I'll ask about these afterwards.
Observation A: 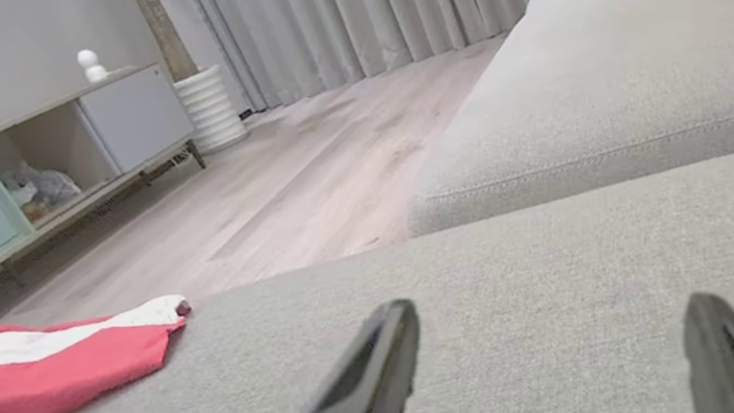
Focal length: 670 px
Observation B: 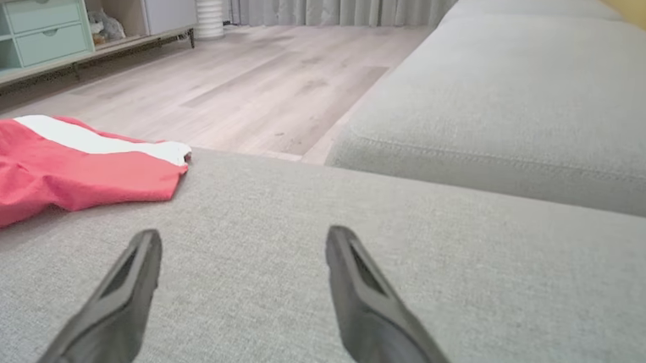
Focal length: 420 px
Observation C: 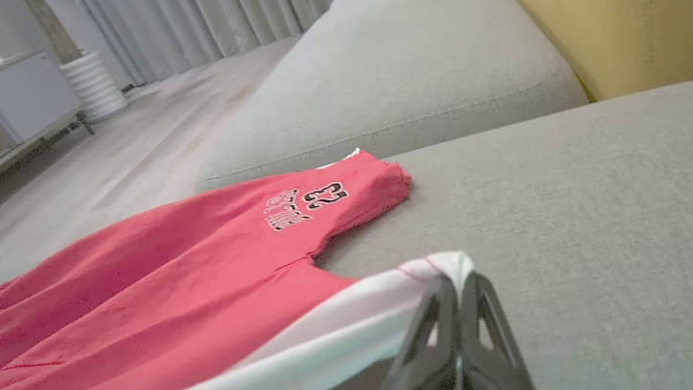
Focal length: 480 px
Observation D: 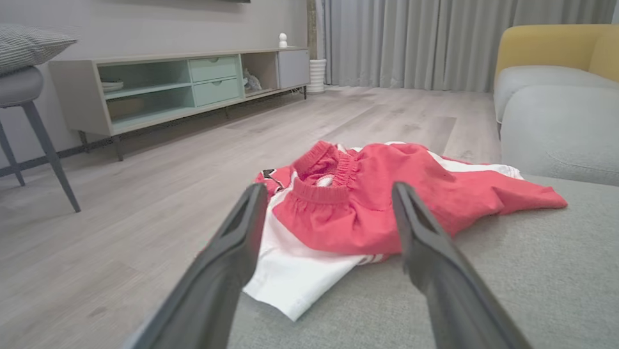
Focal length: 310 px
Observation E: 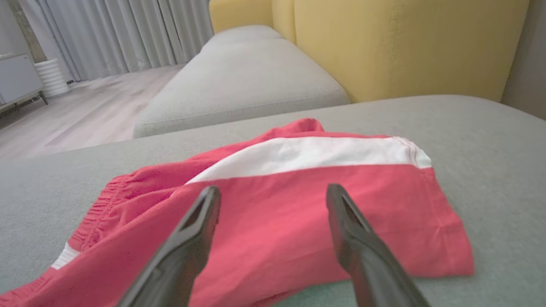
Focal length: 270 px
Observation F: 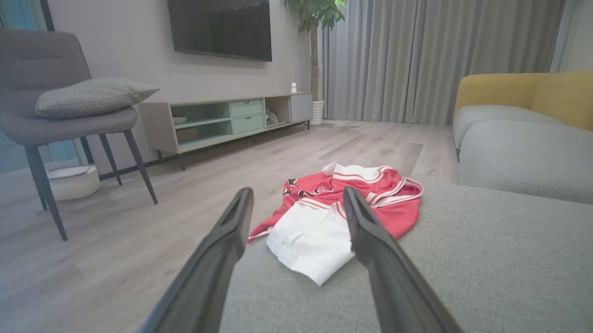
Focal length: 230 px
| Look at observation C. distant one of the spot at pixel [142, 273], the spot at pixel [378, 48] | the spot at pixel [378, 48] |
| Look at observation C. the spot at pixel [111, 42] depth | 13 ft |
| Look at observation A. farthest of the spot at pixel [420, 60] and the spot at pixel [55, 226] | the spot at pixel [420, 60] |
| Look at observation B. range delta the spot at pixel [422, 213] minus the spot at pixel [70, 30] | -5 ft |
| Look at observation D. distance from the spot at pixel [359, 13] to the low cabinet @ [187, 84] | 9 ft |
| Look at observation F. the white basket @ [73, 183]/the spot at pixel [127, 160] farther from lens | the spot at pixel [127, 160] |
